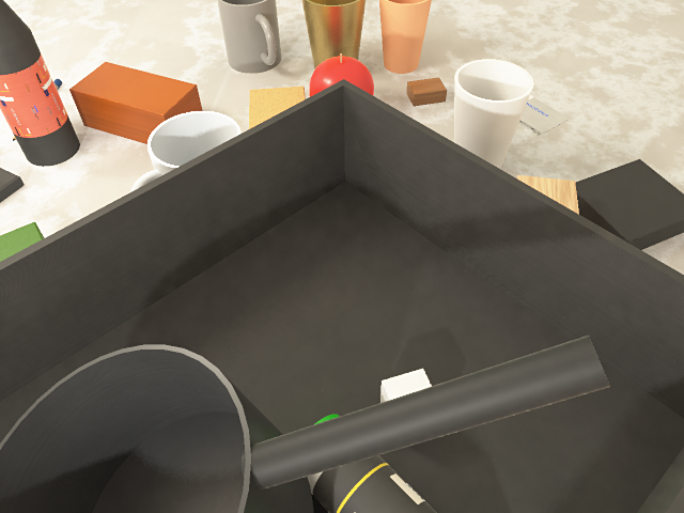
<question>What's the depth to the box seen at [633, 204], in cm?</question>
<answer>About 57 centimetres.</answer>
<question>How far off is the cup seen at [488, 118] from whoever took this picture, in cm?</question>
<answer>About 58 centimetres.</answer>
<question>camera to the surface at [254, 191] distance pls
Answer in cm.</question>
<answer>About 54 centimetres.</answer>
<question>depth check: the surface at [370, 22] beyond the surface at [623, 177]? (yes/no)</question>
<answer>Yes.</answer>
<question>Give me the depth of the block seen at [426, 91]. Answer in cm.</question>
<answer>About 72 centimetres.</answer>
